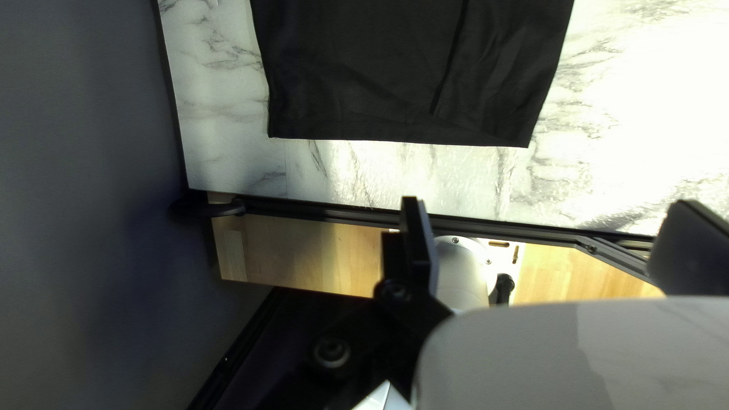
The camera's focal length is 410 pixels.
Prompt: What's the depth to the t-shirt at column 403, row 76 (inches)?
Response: 19.6 inches

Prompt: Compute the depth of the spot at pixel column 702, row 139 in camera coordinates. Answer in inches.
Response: 18.2 inches

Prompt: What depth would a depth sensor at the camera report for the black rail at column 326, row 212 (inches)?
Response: 23.2 inches

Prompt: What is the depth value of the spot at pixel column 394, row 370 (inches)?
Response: 4.2 inches

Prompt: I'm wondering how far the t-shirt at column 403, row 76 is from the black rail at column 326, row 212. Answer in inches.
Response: 8.4 inches

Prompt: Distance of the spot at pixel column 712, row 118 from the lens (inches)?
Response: 17.8 inches

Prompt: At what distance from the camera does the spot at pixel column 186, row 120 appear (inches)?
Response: 22.9 inches

